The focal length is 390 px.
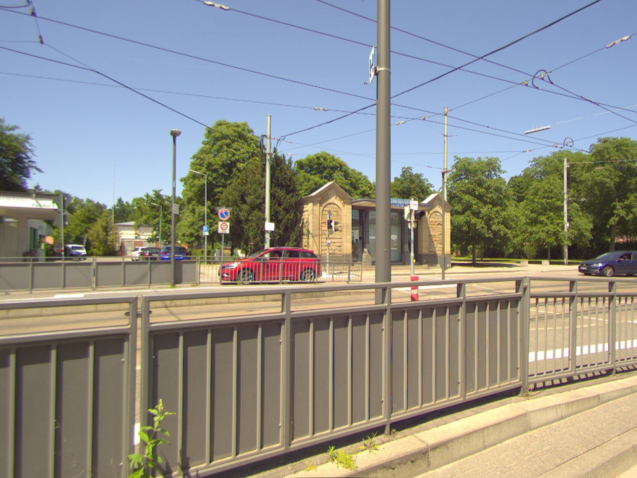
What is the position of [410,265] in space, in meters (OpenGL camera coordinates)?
(6.49, -1.77, -27.40)

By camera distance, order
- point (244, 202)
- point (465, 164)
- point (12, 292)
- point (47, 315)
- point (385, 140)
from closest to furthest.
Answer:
point (385, 140) → point (47, 315) → point (12, 292) → point (244, 202) → point (465, 164)

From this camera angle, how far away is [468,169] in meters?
33.8

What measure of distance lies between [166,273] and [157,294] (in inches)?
111

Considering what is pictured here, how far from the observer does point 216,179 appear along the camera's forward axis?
3717cm

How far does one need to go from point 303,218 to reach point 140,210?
45419mm

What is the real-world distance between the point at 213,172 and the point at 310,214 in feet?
54.5

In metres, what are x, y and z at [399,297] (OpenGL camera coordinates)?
(2.34, -1.63, -11.20)

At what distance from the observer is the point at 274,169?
24045 millimetres

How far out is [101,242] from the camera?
2539 inches

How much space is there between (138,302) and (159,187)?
52908 mm

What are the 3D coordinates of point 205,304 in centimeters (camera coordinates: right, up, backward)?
(-280, -157, -988)

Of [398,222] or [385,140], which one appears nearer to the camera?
[385,140]

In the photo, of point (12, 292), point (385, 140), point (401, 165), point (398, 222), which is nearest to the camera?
point (385, 140)

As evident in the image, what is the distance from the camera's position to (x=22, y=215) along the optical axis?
81.0ft

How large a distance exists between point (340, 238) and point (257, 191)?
592 cm

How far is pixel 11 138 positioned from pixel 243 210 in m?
17.7

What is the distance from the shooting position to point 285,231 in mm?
24176

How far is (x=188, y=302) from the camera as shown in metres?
10.0

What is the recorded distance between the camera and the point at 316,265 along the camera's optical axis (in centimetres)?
1649

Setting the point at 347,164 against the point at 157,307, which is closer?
the point at 157,307

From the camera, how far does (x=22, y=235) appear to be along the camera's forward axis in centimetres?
2450

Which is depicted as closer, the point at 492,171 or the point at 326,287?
the point at 326,287
